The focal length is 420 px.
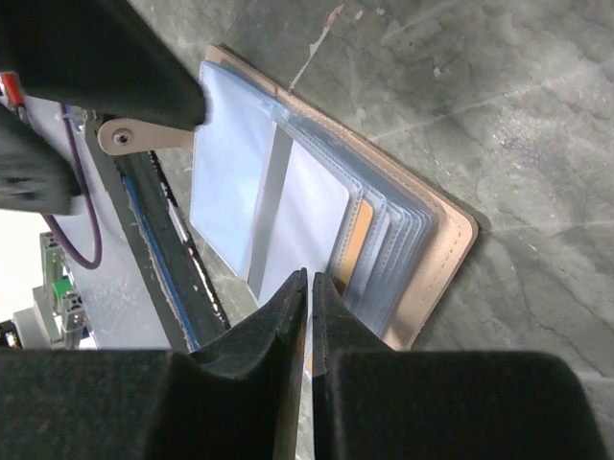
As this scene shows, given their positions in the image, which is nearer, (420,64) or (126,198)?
(420,64)

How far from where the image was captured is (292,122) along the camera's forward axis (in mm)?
159

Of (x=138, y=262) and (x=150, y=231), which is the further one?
(x=138, y=262)

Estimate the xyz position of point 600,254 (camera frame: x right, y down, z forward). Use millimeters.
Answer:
(71, 6, 96)

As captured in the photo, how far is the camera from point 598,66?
88 millimetres

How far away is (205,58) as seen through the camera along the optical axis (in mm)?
216

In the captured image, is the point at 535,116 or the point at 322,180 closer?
the point at 535,116

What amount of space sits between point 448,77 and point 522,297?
0.066 m

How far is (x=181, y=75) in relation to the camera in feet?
0.444

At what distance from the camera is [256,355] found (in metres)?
0.076

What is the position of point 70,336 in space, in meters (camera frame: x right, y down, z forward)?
(-0.469, 0.213, 0.845)

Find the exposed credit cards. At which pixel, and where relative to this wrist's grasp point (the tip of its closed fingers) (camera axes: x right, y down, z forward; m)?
(305, 205), offset (-0.002, -0.027, 0.004)

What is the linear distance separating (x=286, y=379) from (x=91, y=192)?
454 millimetres

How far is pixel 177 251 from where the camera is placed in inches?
12.38

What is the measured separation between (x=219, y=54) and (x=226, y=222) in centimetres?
8.2

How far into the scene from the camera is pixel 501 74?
105 mm

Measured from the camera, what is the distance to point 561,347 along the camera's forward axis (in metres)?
0.108

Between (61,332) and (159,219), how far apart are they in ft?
2.281
